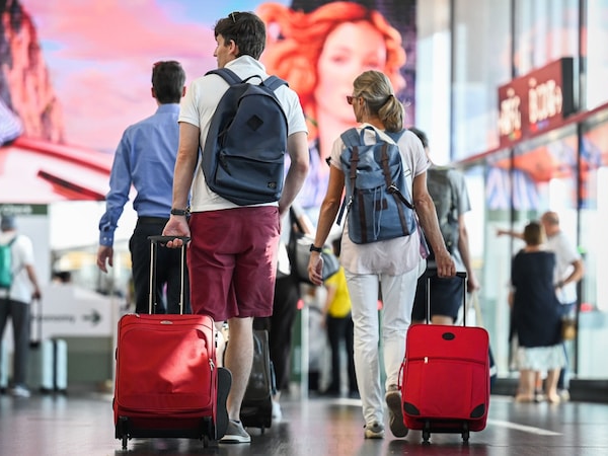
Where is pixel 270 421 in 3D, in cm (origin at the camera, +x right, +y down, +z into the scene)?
(-16, 90, 709)

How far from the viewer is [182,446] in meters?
6.03

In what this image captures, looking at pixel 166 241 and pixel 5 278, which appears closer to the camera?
pixel 166 241

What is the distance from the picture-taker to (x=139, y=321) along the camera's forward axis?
18.5 feet

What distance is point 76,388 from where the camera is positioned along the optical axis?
17305 mm

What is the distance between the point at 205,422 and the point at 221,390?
15 centimetres

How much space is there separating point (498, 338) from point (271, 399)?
36.9ft

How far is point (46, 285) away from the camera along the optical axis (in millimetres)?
16084

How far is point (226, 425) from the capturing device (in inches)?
225

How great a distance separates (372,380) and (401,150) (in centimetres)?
104

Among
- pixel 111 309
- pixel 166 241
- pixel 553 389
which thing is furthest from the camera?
pixel 111 309

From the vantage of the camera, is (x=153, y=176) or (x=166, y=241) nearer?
(x=166, y=241)

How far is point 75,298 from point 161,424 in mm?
10822

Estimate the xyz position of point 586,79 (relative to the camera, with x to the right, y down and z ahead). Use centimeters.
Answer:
(284, -149, 1539)

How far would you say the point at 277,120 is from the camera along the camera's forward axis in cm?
593

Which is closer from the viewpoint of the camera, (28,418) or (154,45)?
(28,418)

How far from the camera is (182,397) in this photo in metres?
5.51

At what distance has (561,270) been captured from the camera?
13.7 m

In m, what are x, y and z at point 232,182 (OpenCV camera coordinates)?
(-0.27, -0.17, 5.85)

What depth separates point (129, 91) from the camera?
68.7 ft

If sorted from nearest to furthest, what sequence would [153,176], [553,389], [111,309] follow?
[153,176]
[553,389]
[111,309]

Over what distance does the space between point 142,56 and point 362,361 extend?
1488 centimetres

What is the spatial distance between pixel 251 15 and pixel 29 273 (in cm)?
898
